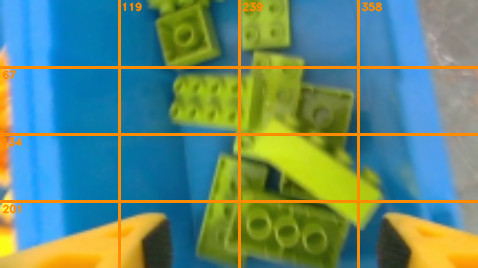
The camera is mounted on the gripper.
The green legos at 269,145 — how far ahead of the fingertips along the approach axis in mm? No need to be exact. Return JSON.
{"estimate_mm": 81}
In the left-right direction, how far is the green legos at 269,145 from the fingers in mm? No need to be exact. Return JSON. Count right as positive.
{"right_mm": -2}
